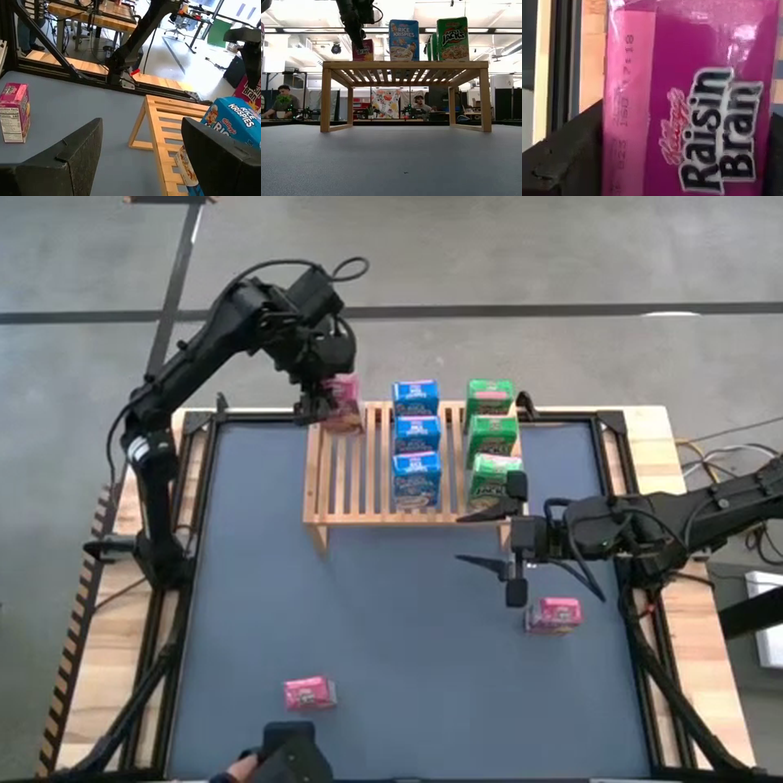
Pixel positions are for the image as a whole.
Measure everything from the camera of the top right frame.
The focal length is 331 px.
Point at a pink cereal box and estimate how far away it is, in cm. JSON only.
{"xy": [688, 89], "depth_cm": 7.5}
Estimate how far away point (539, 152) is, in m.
0.069
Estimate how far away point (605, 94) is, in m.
0.079
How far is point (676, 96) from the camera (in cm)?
7.5
